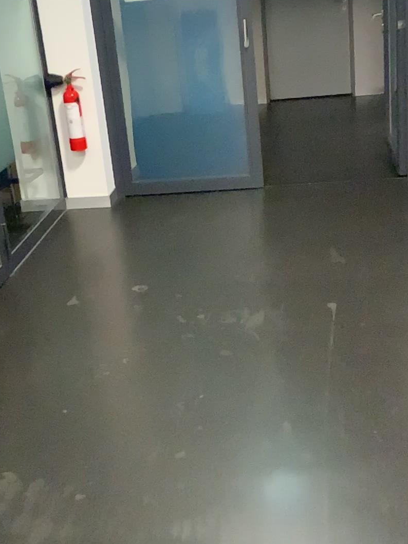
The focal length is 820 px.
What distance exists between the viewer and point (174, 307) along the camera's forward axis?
3849mm

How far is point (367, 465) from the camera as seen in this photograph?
260 centimetres

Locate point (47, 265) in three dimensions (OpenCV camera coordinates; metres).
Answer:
(-0.86, -0.04, 4.49)

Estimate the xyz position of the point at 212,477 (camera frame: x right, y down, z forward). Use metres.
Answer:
(0.03, 0.64, 2.62)

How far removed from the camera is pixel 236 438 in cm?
280

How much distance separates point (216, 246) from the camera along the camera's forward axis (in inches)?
179

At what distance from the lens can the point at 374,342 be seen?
10.9 feet

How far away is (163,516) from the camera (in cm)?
246

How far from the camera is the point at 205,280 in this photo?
4113 millimetres

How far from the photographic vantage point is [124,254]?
4575 mm

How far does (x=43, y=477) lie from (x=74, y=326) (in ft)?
3.76

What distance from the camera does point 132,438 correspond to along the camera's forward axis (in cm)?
286

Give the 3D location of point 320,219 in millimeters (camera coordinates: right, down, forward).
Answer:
(686, -311, 4805)
